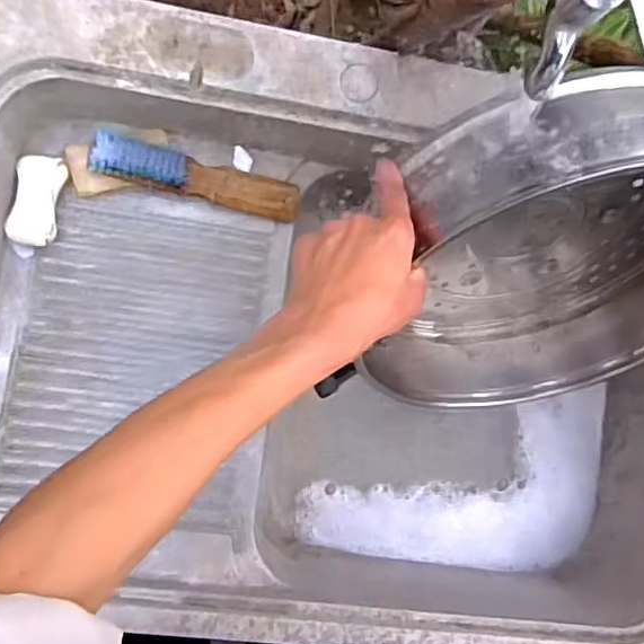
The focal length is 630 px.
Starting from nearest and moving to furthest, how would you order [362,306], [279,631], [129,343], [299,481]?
[362,306], [279,631], [129,343], [299,481]

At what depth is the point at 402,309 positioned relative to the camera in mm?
396

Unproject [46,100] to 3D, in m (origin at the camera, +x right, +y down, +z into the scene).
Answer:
(-0.266, -0.212, 0.623)

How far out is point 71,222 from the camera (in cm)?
64.9

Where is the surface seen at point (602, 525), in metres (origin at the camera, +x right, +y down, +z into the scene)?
(0.349, 0.253, 0.771)

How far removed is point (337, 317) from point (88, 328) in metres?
0.354

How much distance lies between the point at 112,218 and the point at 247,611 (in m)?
0.416

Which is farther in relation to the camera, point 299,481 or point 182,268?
point 299,481

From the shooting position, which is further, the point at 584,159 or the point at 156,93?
the point at 156,93

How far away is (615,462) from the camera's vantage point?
77.3 centimetres

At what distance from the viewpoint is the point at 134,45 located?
0.588 meters

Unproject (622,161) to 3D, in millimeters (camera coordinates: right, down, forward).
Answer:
(188, -100, 405)

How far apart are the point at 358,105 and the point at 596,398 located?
47.7cm

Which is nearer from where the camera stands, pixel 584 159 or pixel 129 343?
pixel 584 159

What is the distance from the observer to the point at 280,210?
0.682 metres

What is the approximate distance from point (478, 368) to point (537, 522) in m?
0.228

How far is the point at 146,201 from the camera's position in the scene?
0.668 meters

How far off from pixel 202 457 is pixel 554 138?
298mm

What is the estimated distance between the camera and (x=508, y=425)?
78.9 centimetres

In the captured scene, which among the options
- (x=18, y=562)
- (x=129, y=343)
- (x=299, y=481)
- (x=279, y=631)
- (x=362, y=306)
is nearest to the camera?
(x=18, y=562)

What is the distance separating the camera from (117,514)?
0.904 ft

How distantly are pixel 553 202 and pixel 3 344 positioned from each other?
53.9cm

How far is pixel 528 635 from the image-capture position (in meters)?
0.611
